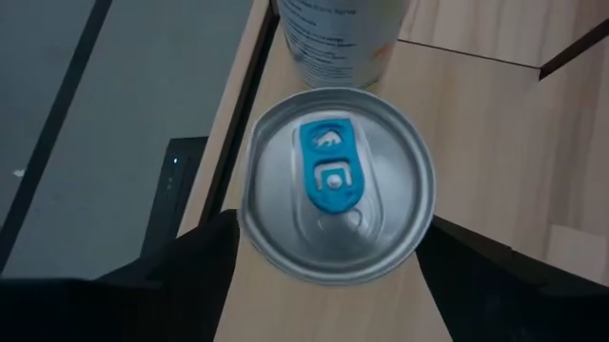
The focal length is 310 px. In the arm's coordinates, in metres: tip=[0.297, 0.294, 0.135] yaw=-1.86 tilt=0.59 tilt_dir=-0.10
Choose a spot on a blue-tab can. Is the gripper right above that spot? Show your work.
Blue-tab can: pixel (335, 182)
Spot straight below the gripper: (334, 227)
Gap right in the picture: about 0.003 m
Gap up in the picture: about 0.009 m
Picture right, in the arm's axes = (cos(yaw), sin(yaw)) = (cos(-1.86), sin(-1.86)) = (-0.285, -0.958)
Picture up, in the arm's axes = (-sin(yaw), cos(yaw)) = (0.958, -0.285)
Move = gap right * picture right + gap up * picture up = 0.003 * (-0.285, -0.958) + 0.009 * (0.958, -0.285) = (0.008, -0.005) m
New position = tip + move = (0.297, 0.294) + (0.008, -0.005) = (0.305, 0.289) m
Distance to move = sqrt(0.008^2 + (-0.005)^2) = 0.009 m
Lined up (within 0.02 m)? 0.009 < 0.02, so yes
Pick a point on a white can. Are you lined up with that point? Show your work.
White can: pixel (339, 38)
Spot straight below the gripper: (334, 227)
Gap right in the picture: about 0.004 m
Gap up in the picture: about 0.070 m
Picture right, in the arm's axes = (cos(yaw), sin(yaw)) = (cos(-1.86), sin(-1.86)) = (-0.285, -0.958)
Picture up, in the arm's axes = (-sin(yaw), cos(yaw)) = (0.958, -0.285)
Move = gap right * picture right + gap up * picture up = 0.004 * (-0.285, -0.958) + 0.070 * (0.958, -0.285) = (0.066, -0.024) m
New position = tip + move = (0.297, 0.294) + (0.066, -0.024) = (0.363, 0.270) m
Distance to move = sqrt(0.066^2 + (-0.024)^2) = 0.070 m
Lined up (within 0.02 m)? 0.070 >= 0.02, so no
